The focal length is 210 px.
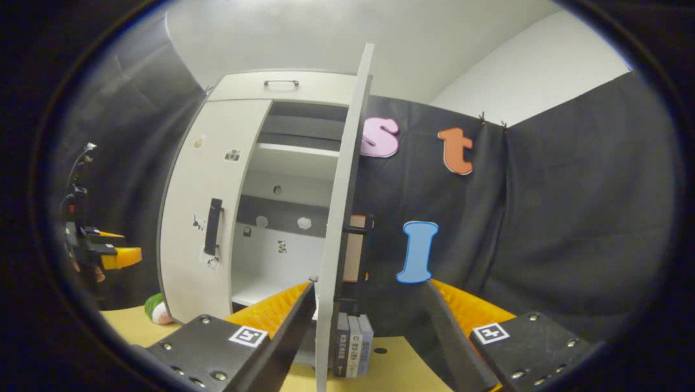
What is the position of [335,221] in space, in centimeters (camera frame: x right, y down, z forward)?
(-1.2, 2.8, 20.1)

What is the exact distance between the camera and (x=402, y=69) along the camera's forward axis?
1.579 metres

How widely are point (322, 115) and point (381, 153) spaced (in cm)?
34.1

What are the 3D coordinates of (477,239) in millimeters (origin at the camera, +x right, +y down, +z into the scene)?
(544, 209, 723)

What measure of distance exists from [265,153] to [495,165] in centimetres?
96.8

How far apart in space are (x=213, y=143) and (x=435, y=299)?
0.553 meters

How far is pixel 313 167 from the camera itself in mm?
587

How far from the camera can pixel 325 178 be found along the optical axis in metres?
0.702

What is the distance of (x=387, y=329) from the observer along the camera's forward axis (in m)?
0.703

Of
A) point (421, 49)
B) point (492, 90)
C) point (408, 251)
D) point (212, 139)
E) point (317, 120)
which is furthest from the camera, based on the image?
point (421, 49)

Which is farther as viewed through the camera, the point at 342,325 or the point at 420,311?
the point at 420,311

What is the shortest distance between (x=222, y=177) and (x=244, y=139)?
0.372 feet

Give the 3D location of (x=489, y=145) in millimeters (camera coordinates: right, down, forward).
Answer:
(697, -292, 817)

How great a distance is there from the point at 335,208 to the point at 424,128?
827 millimetres

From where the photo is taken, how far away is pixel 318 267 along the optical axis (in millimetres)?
669

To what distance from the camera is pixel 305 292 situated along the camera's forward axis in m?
0.137

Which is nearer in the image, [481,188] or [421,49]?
[481,188]

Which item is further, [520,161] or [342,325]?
[520,161]

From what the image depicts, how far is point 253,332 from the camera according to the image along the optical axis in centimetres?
7.1

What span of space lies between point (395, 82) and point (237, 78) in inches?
69.99

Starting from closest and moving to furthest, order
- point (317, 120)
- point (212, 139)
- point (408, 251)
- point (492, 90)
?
point (212, 139) → point (317, 120) → point (408, 251) → point (492, 90)

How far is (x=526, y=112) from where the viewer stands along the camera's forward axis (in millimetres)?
721

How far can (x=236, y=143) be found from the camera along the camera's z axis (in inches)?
16.87
